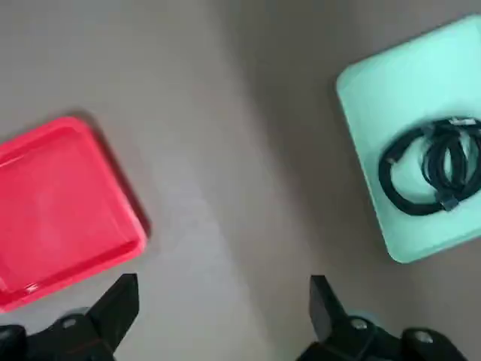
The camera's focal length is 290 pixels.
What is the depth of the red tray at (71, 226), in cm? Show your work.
Physical size ≈ 27.5 cm
Edge pixels: (14, 138), (77, 281)
Size in the image = √((77 - 14)² + (281 - 138)²) = 156 px
Distance = focal length · physical size / size in the image = 290 · 27.5 / 156 = 51.1 cm
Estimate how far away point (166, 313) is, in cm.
58.0
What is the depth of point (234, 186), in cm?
52.9
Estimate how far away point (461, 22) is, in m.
0.477
